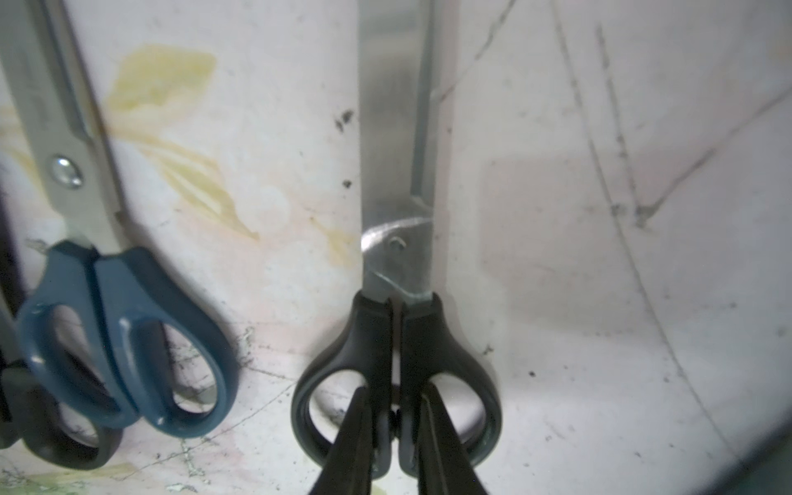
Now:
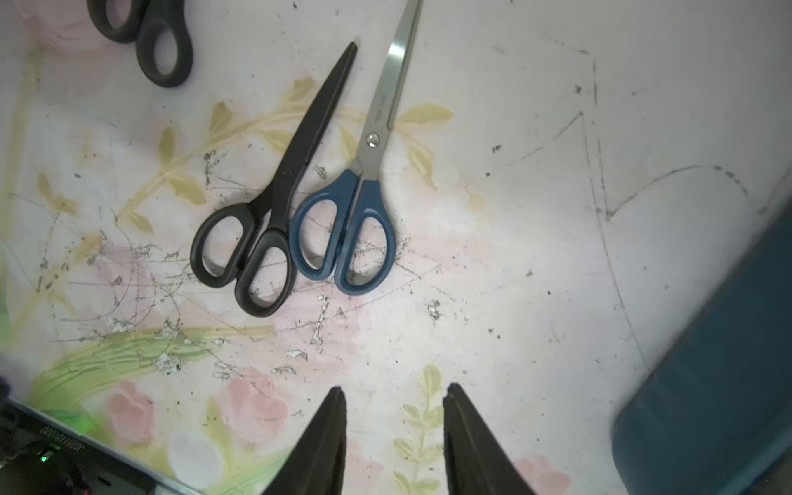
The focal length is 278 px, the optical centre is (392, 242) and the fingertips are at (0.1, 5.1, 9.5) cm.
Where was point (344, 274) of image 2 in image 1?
[168, 407]
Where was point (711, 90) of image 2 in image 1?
out of view
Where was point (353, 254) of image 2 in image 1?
[176, 368]
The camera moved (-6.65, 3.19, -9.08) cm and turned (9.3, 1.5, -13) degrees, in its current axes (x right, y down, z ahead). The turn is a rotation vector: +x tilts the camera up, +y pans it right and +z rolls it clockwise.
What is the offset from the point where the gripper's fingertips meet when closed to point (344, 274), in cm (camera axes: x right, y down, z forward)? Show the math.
Same point in image 1: (168, 407)
Lens distortion: small
With the camera's turn undone = (168, 407) rotated by (-9.3, -1.5, 13) degrees = (90, 414)
Shift in x = 90 - 344 = -254 px
Pixels from centre = 90 - 392 = -302 px
Depth = (focal length * move right - pixels from centre * move ahead) / shift = (278 * (-6.65) - (-302) * (-9.08)) / (-254) = (-1848.7 - 2742.16) / (-254) = -4590.86 / (-254) = 18.1 cm
Right of the camera ~ -3.1 cm
Down from the camera ~ 1.9 cm
Offset = (right, down, depth) - fingertips = (-3.1, 1.9, 18.1) - (0.1, 5.1, 9.5) = (-3.2, -3.2, 8.6) cm
Would closing now pinch that exact spot? no
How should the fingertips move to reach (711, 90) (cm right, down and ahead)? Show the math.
Same point in image 1: out of view, so can't triangulate
Depth by eye ~ 13.6 cm
Right of the camera ~ 15.7 cm
Down from the camera ~ -6.9 cm
Offset = (right, down, depth) - fingertips = (15.7, -6.9, 13.6) - (0.1, 5.1, 9.5) = (15.6, -12.0, 4.1) cm
Would closing now pinch that exact spot? no
